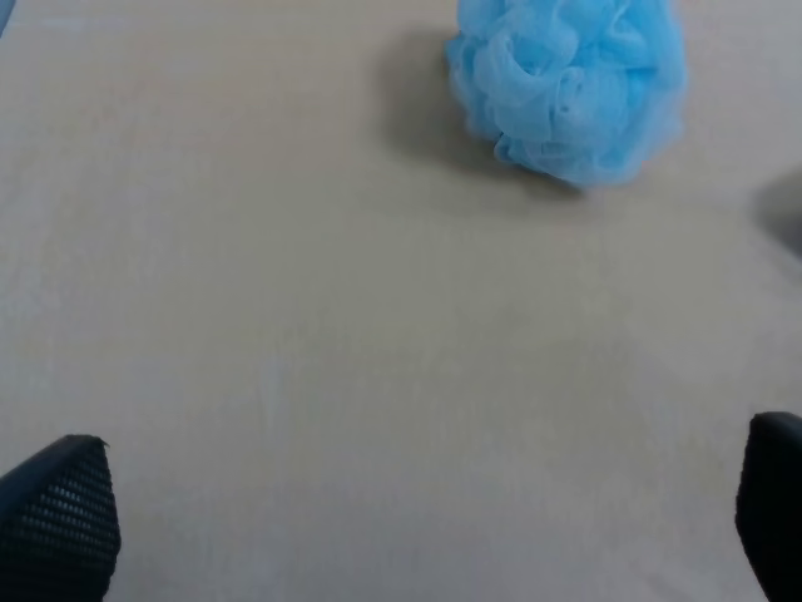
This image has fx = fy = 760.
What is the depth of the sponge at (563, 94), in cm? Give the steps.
Real size ≈ 12.8 cm
Edge pixels: (455, 94), (683, 94)
Size in pixels = 683 - 455 = 228 px
Depth = focal length * real size / size in pixels = 760 * 12.8 / 228 = 42.7 cm
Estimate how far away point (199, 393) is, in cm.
39.1
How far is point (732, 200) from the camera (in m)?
0.468
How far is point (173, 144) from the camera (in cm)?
48.3
